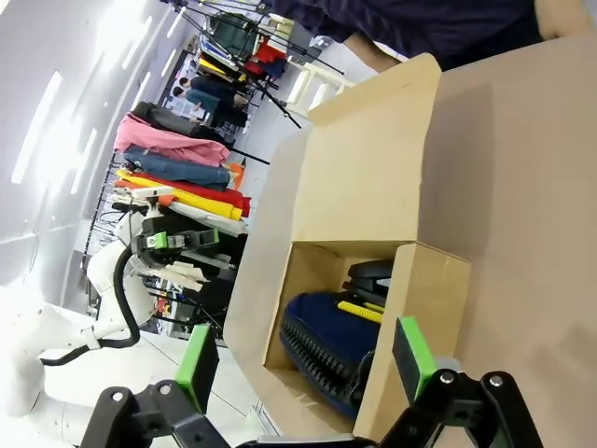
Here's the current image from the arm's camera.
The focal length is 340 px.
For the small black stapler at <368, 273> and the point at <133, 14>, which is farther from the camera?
point at <133, 14>

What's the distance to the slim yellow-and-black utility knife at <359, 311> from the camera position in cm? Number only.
38.2

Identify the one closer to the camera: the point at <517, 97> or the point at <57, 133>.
point at <517, 97>

